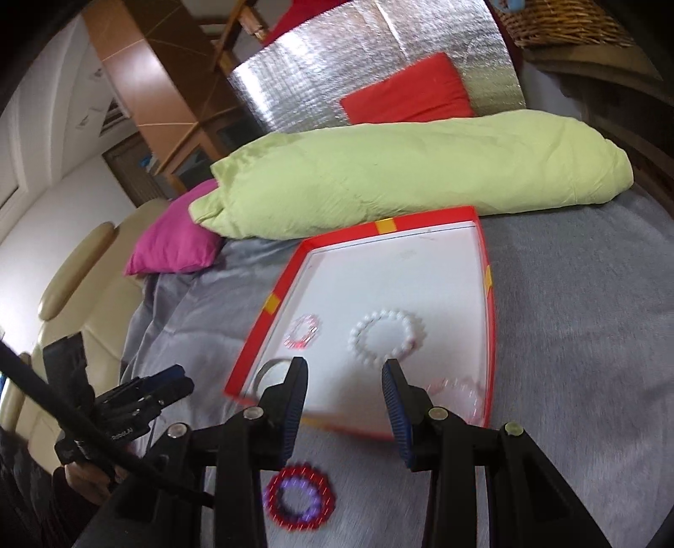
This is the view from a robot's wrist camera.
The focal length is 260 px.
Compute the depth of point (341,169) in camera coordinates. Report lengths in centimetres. Its depth is about 34.1 centimetres.
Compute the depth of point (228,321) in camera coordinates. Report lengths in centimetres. Its depth is about 42.9 centimetres.
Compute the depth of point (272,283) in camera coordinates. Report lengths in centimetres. Its depth is about 44.0 centimetres.
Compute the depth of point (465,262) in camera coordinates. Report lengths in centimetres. Its depth is about 26.0 centimetres.
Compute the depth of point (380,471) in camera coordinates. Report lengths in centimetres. Its depth is about 16.2 centimetres.
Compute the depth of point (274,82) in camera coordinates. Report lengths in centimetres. Its depth is about 71.3 centimetres.
